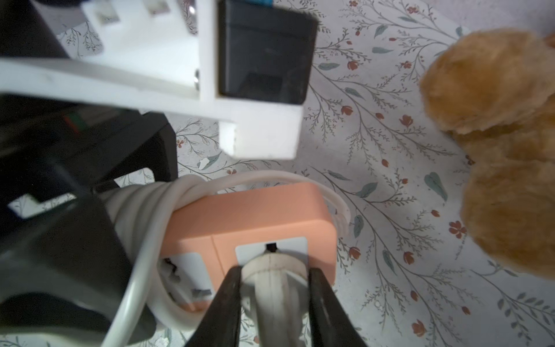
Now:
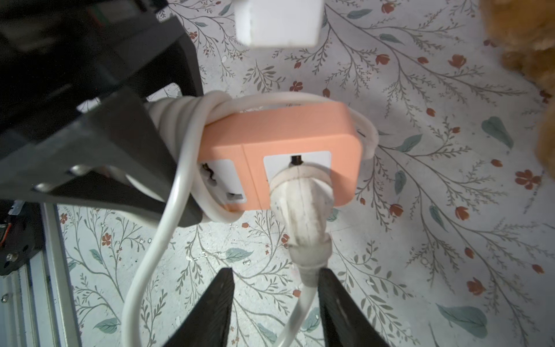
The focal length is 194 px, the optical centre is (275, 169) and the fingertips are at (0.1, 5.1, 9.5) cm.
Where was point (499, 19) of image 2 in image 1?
[433, 106]
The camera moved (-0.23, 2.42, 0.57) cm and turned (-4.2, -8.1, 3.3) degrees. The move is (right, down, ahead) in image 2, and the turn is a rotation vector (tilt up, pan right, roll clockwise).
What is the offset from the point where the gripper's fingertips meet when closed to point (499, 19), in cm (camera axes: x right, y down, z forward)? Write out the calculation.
In image 1: (433, 106)
Lens distortion: small, but non-square pixels can throw off triangulation
Depth by eye ≈ 12.0 cm
Right of the camera ≈ 14.0 cm
Down from the camera ≈ -8.7 cm
Offset = (right, down, depth) − fingertips = (14.0, -8.7, 12.0) − (0.1, 5.1, 9.5) = (13.9, -13.8, 2.5) cm
Between the fingers? no
